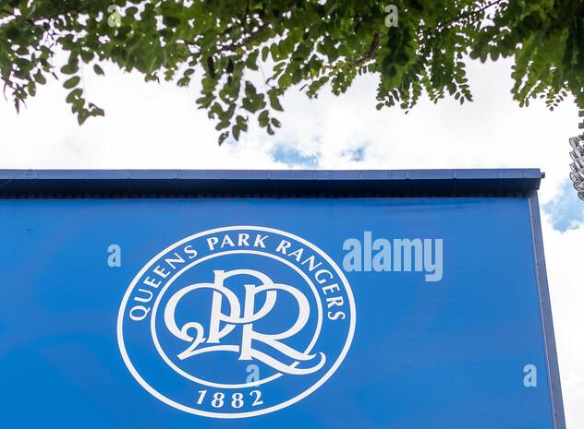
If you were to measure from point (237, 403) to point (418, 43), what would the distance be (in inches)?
403

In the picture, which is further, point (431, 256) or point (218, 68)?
point (431, 256)

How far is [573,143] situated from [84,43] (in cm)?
2574

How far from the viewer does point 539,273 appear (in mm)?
14670

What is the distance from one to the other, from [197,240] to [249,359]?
9.27ft

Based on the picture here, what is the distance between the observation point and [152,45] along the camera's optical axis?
351 cm

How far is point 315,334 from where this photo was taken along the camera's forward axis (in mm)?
14156

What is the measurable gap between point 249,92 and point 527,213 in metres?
12.7

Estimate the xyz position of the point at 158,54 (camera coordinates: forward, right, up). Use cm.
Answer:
(352, -54, 65)

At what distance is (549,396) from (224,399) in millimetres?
5537

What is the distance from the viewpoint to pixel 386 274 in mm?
14909

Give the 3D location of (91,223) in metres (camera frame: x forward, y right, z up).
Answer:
(16.25, -3.82, -0.22)

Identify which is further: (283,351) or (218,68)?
(283,351)

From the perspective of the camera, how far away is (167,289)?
15.1 metres

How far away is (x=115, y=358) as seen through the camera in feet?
46.7

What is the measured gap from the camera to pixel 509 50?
3.60 m

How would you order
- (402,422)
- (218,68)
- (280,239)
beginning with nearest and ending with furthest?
1. (218,68)
2. (402,422)
3. (280,239)

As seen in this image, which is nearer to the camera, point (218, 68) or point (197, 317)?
point (218, 68)

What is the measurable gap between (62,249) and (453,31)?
42.6ft

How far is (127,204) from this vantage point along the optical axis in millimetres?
16463

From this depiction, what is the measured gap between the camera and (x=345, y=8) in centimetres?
355

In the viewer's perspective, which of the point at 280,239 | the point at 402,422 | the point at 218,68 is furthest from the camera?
the point at 280,239

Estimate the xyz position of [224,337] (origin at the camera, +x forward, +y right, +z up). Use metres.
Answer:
(14.21, -1.18, -2.16)
